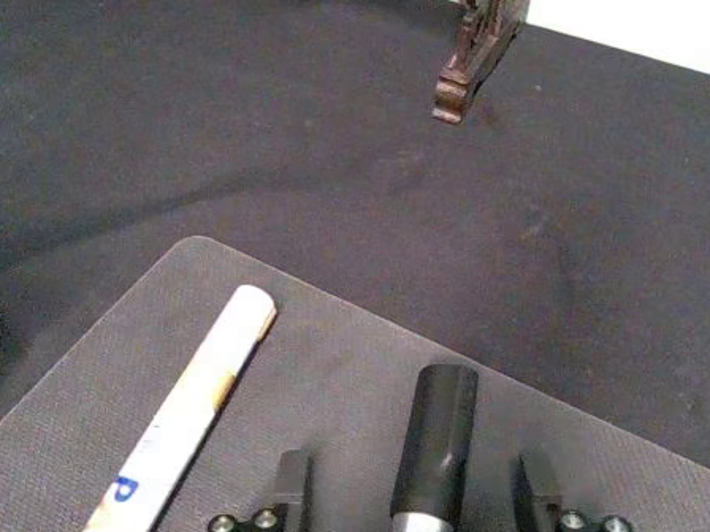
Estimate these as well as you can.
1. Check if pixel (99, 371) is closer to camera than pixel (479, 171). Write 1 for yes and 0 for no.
1
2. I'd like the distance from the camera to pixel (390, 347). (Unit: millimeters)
212
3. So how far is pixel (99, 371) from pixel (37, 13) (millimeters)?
237
